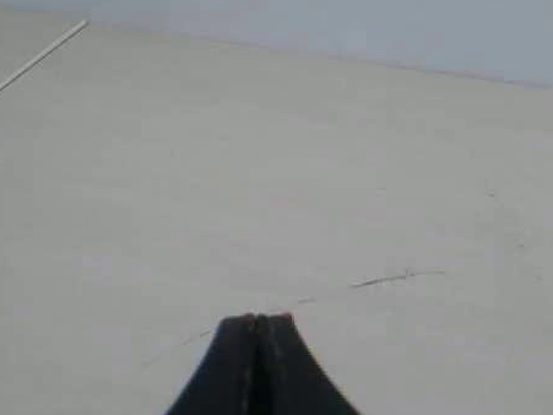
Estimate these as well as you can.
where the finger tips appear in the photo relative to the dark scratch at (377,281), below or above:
below
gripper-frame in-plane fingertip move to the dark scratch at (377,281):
8.1 centimeters right; 11.1 centimeters down
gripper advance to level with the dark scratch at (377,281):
24.0 centimeters
